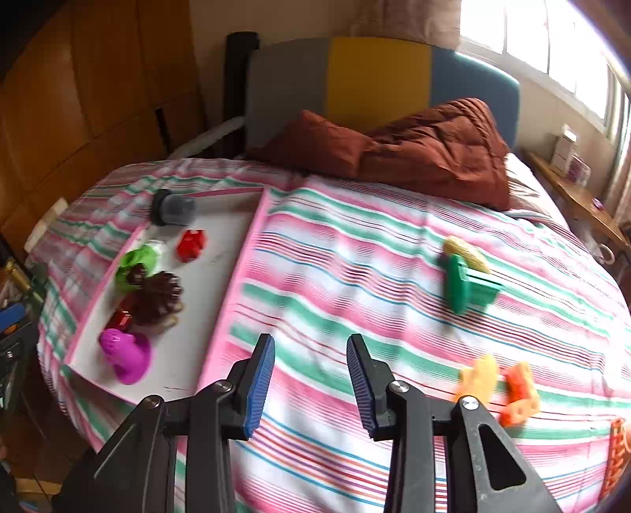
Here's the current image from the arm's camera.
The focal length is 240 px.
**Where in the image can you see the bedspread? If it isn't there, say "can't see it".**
(355, 257)

